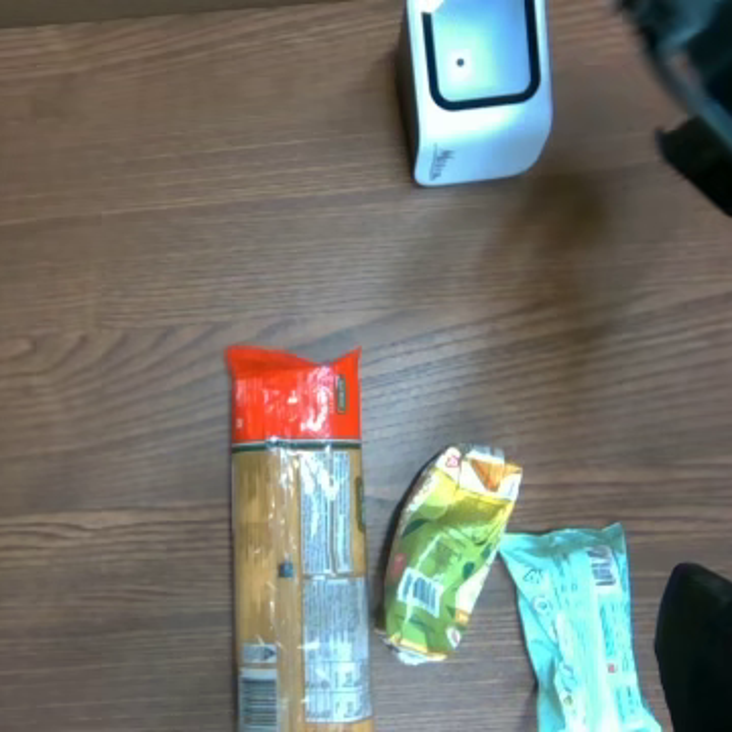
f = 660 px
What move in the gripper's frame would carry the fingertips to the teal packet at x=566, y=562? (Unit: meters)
0.169 right, then 0.221 down, then 0.249 forward
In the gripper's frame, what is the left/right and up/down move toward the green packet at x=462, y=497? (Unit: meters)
0.100 right, then 0.178 down
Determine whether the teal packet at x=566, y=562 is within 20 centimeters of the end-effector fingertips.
no
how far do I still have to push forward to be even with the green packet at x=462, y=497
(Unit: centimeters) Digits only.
26.0
